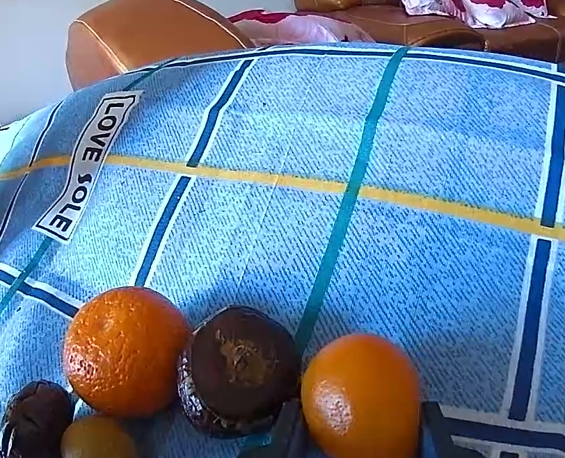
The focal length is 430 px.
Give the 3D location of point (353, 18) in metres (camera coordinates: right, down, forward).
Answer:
(0.281, -0.976, 1.774)

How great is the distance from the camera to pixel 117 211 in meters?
0.204

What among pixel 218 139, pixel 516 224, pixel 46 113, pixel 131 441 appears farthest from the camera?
pixel 46 113

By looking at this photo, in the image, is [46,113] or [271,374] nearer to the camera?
[271,374]

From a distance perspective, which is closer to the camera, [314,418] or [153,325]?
[314,418]

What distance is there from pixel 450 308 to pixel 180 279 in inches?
4.29

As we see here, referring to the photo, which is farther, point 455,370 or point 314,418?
point 455,370

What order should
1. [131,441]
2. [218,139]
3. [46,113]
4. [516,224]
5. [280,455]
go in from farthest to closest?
[46,113] > [218,139] > [516,224] > [131,441] > [280,455]

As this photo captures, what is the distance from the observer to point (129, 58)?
86.3 centimetres

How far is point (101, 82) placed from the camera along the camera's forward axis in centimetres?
27.6

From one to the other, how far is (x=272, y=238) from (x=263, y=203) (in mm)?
17

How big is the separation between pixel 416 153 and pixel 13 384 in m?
0.198

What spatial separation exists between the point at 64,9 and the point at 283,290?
2143 millimetres

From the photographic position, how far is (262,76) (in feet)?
0.700

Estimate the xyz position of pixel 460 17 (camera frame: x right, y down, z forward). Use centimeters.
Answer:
(80.5, -107.7, 178.6)

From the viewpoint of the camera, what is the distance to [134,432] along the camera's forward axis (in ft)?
0.435

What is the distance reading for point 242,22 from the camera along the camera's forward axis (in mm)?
1221

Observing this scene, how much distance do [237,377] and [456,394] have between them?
2.70 inches

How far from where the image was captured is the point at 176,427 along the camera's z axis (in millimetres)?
132

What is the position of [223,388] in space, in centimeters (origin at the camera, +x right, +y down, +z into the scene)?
(-1.8, 4.5, 11.7)

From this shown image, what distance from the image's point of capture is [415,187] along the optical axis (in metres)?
0.164

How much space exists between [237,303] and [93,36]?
1.044 meters

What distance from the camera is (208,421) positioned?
0.111 m
